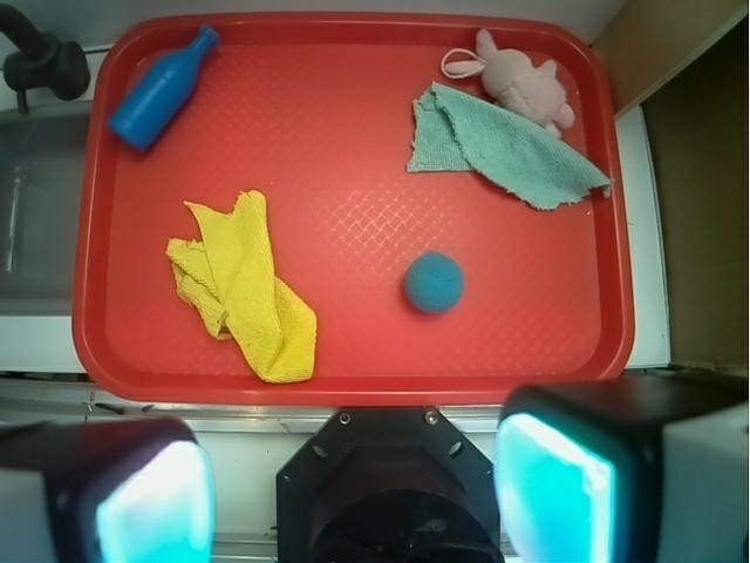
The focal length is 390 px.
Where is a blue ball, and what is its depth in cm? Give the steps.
Pixel: (434, 284)
Opposite edges: (413, 263), (455, 305)
Span in the image = √((455 − 413)² + (305 − 263)²) = 59 px
Physical span ≈ 3.9 cm
Distance from the camera = focal length × physical span / span in the image = 390 × 3.9 / 59 = 25.8 cm
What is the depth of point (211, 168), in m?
0.29
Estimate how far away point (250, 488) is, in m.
0.27
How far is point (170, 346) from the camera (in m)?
0.28
